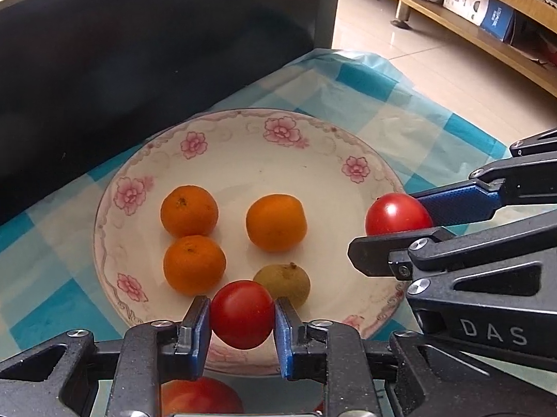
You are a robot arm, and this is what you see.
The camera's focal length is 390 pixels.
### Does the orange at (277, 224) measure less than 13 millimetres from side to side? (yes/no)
No.

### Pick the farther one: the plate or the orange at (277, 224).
The plate.

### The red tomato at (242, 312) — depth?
~135 millimetres.

